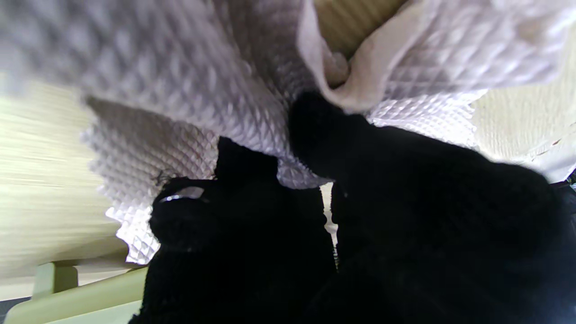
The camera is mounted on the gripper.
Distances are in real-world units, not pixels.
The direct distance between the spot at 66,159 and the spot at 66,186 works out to 2.4 centimeters.
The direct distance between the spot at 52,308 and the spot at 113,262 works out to 6.5 centimeters.
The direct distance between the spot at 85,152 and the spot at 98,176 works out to 1.9 centimeters.
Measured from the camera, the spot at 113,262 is 24.0 centimeters away.
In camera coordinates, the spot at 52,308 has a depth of 17.6 centimeters.
